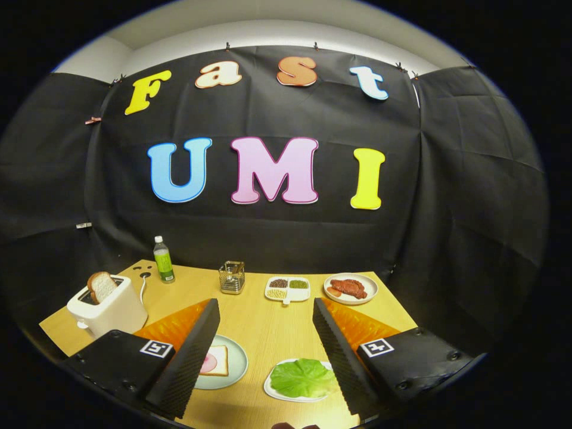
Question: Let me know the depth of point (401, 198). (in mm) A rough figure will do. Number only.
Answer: 830

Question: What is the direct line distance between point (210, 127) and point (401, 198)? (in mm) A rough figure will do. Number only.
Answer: 961

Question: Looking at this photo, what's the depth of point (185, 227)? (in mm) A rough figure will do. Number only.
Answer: 807

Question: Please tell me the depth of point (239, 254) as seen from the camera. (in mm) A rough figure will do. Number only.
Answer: 829

